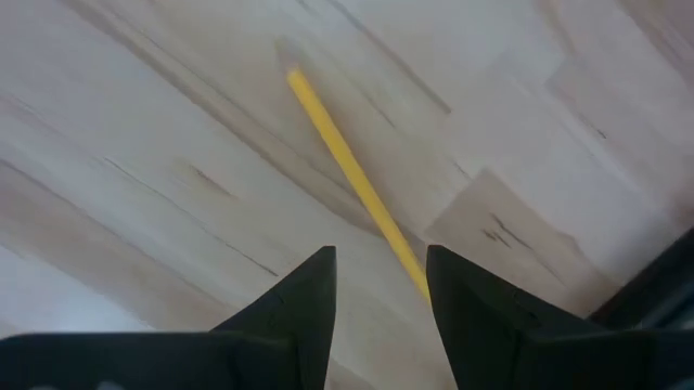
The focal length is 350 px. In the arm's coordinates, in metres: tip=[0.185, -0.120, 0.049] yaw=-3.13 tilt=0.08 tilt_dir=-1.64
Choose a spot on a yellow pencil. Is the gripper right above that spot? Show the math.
Yellow pencil: at (346, 171)
Where the gripper would land: (369, 200)
Error right in the picture ≈ -0.011 m
Error up in the picture ≈ 0.013 m
Picture right, in the arm's axes = (cos(yaw), sin(yaw)) = (cos(-3.13), sin(-3.13)) = (-1.000, -0.012)
Picture up, in the arm's axes = (-sin(yaw), cos(yaw)) = (0.012, -1.000)
Move = error right × picture right + error up × picture up = -0.011 × (-1.000, -0.012) + 0.013 × (0.012, -1.000) = (0.011, -0.013) m
New position = tip + move = (0.185, -0.120) + (0.011, -0.013) = (0.196, -0.133) m
Distance to move = √(0.011² + (-0.013)²) = 0.017 m
Lined up (within 0.02 m)? 0.017 < 0.02, so yes
